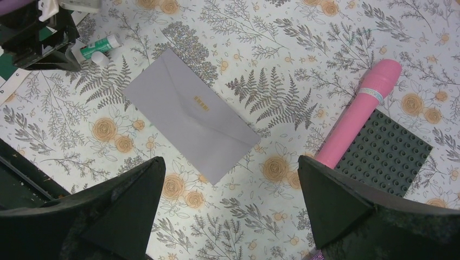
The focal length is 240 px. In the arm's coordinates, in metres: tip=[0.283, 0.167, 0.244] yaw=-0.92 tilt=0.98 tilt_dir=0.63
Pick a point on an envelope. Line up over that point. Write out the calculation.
Envelope: at (187, 112)
Spot straight below the gripper: (230, 158)
Error right in the picture ≈ -0.070 m
Error up in the picture ≈ 0.078 m
Picture right, in the arm's axes = (cos(yaw), sin(yaw)) = (cos(-0.92), sin(-0.92)) = (0.606, -0.796)
Picture up, in the arm's axes = (-sin(yaw), cos(yaw)) = (0.796, 0.606)
Move = error right × picture right + error up × picture up = -0.070 × (0.606, -0.796) + 0.078 × (0.796, 0.606) = (0.020, 0.103) m
Goal = tip + move = (0.283, 0.167) + (0.020, 0.103) = (0.303, 0.270) m
Distance to move = √(0.020² + 0.103²) = 0.105 m
Lined up before the move (within 0.02 m)? 0.105 ≥ 0.02, so no
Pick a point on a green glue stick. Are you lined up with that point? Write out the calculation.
Green glue stick: at (109, 43)
Spot straight below the gripper: (230, 158)
Error right in the picture ≈ -0.195 m
Error up in the picture ≈ 0.189 m
Picture right, in the arm's axes = (cos(yaw), sin(yaw)) = (cos(-0.92), sin(-0.92)) = (0.606, -0.796)
Picture up, in the arm's axes = (-sin(yaw), cos(yaw)) = (0.796, 0.606)
Move = error right × picture right + error up × picture up = -0.195 × (0.606, -0.796) + 0.189 × (0.796, 0.606) = (0.032, 0.270) m
Goal = tip + move = (0.283, 0.167) + (0.032, 0.270) = (0.315, 0.437) m
Distance to move = √(0.032² + 0.270²) = 0.272 m
Lined up (within 0.02 m)? 0.272 ≥ 0.02, so no
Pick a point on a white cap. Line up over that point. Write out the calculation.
White cap: at (100, 59)
Spot straight below the gripper: (230, 158)
Error right in the picture ≈ -0.209 m
Error up in the picture ≈ 0.162 m
Picture right, in the arm's axes = (cos(yaw), sin(yaw)) = (cos(-0.92), sin(-0.92)) = (0.606, -0.796)
Picture up, in the arm's axes = (-sin(yaw), cos(yaw)) = (0.796, 0.606)
Move = error right × picture right + error up × picture up = -0.209 × (0.606, -0.796) + 0.162 × (0.796, 0.606) = (0.002, 0.265) m
Goal = tip + move = (0.283, 0.167) + (0.002, 0.265) = (0.285, 0.432) m
Distance to move = √(0.002² + 0.265²) = 0.265 m
Lined up before the move (within 0.02 m)? 0.265 ≥ 0.02, so no
